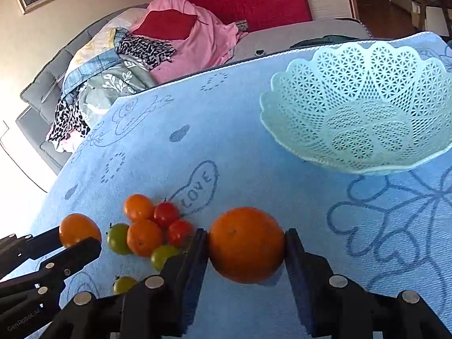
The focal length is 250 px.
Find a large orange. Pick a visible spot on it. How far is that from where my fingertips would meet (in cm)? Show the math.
Where the fingertips would meet: at (246, 242), depth ≈ 12.9 cm
Large orange: at (245, 238), depth ≈ 11.0 cm
Ahead = object depth − fingertip depth = 11.0 − 12.9 = -1.9 cm
Right of the fingertips ≈ 0.0 cm
Down from the fingertips ≈ -0.8 cm
Total distance = √(ahead² + right² + down²) = √((-1.9)² + 0.0² + (-0.8)²) = 2.1 cm
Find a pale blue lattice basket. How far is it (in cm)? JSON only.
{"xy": [357, 110], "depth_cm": 26.8}
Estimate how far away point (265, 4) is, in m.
2.442
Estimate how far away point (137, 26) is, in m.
1.555
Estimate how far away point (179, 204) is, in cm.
27.1
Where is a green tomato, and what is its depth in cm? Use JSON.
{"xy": [117, 236], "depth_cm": 23.1}
